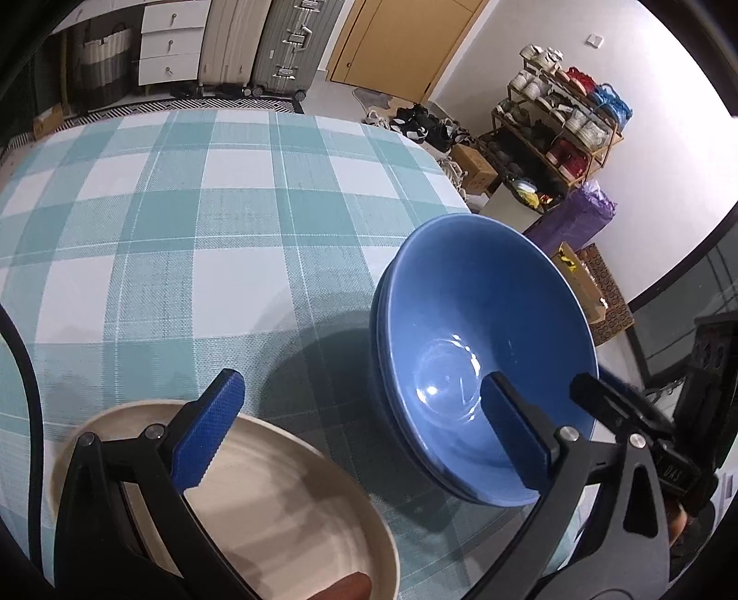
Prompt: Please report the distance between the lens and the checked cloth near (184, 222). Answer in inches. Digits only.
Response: 8.4

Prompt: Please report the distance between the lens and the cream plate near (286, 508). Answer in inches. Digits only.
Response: 4.9

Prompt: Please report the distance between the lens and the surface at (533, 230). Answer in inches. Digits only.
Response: 49.9

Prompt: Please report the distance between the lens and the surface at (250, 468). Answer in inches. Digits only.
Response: 5.0

